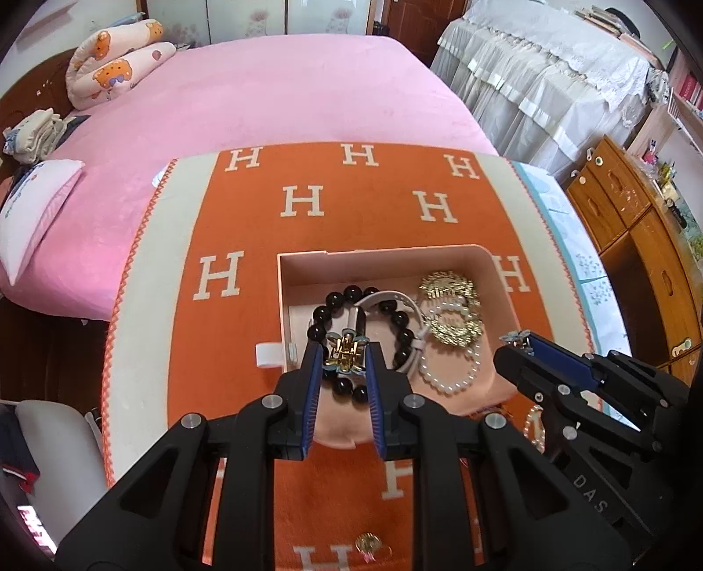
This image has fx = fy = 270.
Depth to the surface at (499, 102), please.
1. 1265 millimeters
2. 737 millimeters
1
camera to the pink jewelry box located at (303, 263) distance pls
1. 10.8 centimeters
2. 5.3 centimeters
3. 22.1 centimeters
3
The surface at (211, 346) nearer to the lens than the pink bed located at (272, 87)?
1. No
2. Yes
2
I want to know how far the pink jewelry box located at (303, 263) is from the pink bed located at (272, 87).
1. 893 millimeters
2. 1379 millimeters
1
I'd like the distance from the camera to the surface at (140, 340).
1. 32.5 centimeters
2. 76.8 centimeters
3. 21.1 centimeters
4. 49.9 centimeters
3
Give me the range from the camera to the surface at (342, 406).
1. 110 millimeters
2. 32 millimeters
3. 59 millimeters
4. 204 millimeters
4
